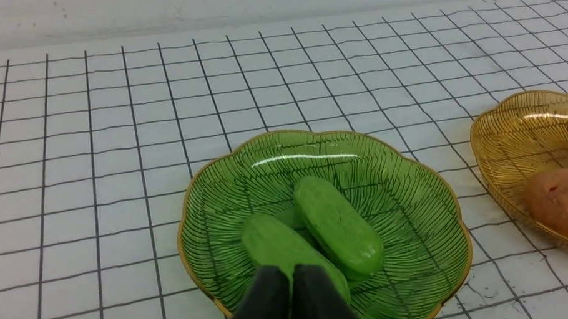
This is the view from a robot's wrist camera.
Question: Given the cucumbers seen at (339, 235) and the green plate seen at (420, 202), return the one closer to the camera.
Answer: the cucumbers

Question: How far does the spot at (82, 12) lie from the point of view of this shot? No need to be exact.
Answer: 75 centimetres

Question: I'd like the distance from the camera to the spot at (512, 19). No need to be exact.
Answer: 86 centimetres

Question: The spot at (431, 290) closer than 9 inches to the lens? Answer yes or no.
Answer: no

